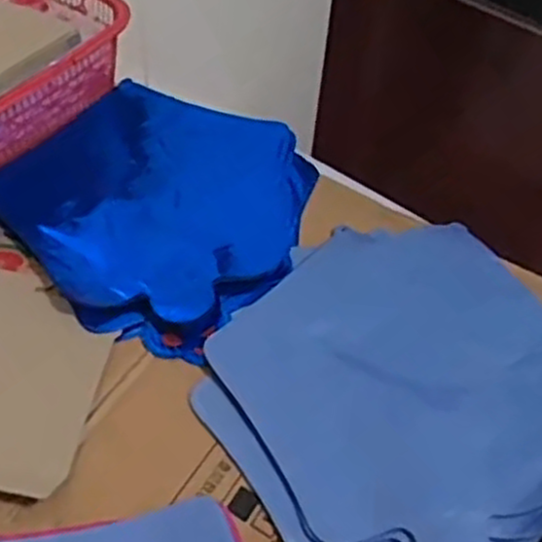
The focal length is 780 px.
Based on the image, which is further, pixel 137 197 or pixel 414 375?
pixel 137 197

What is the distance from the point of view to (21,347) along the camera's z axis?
549mm

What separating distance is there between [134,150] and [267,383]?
0.868 ft

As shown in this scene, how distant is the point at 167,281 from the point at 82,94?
21.0cm

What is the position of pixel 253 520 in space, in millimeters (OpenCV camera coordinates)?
(-11, 156, 484)

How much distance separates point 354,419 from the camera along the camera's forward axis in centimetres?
53.1

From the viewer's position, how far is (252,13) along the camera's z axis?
1.463m

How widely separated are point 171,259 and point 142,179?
10.1cm

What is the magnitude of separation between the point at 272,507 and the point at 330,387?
0.313ft

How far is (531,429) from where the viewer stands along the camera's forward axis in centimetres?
52.8

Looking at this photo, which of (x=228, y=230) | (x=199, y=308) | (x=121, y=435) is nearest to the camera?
(x=121, y=435)

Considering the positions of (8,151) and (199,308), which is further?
(8,151)

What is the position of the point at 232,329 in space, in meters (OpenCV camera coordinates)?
(-0.028, 0.042, 0.563)

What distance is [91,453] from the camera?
1.656 feet

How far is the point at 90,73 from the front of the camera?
2.201ft

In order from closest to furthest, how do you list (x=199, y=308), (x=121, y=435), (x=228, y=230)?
(x=121, y=435)
(x=199, y=308)
(x=228, y=230)

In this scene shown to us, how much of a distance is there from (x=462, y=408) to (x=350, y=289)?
120mm

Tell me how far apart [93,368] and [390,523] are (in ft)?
0.737

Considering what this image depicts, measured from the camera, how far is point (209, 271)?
0.592 m

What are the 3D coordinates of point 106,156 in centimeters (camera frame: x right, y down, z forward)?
(-14.2, -9.9, 67.9)

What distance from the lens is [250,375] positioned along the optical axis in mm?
538

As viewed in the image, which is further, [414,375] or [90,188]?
[90,188]

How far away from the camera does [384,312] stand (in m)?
0.590
